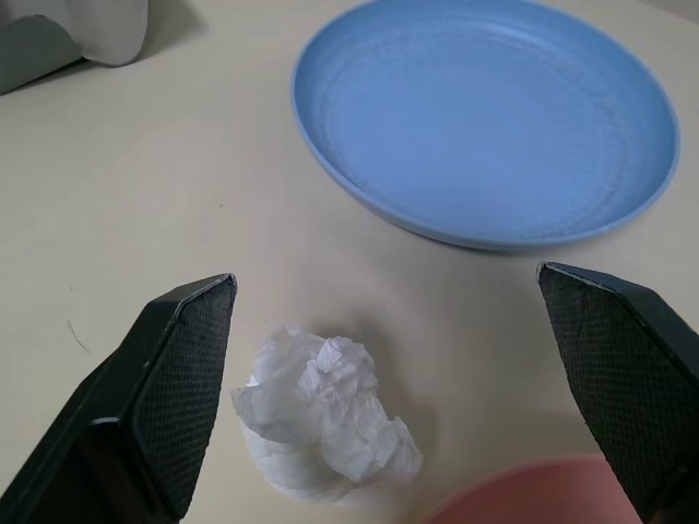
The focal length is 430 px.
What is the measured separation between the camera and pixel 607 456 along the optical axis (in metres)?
0.08

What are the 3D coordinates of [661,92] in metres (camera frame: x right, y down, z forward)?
(0.172, -0.093, 0.233)

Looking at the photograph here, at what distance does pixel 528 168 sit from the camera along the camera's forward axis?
22.3 centimetres

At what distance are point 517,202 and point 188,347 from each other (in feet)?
0.59

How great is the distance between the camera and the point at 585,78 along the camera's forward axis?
0.823 feet

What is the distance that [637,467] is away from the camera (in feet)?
0.22

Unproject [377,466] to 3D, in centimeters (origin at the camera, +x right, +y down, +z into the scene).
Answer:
(0.9, 5.6, 11.8)

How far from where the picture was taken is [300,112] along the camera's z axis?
8.68 inches

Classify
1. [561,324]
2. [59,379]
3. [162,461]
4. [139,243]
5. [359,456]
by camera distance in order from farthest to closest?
[139,243] → [59,379] → [359,456] → [561,324] → [162,461]

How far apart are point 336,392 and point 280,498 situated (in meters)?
0.04

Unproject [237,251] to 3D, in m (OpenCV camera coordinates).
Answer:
(-0.048, -0.005, 0.193)

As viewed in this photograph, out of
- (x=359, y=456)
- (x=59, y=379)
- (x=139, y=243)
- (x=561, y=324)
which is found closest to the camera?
(x=561, y=324)

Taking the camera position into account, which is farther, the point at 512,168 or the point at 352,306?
the point at 512,168

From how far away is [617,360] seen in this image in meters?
0.07

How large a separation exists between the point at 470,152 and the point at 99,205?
0.19m

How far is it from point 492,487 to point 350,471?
42 millimetres

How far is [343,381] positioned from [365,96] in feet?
0.58

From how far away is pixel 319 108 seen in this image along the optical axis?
0.23 m

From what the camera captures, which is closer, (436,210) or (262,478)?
(262,478)

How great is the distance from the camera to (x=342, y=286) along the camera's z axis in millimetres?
186

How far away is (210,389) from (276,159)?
0.528ft

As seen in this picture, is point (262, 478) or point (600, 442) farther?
point (262, 478)

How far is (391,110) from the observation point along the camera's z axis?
24.3 cm
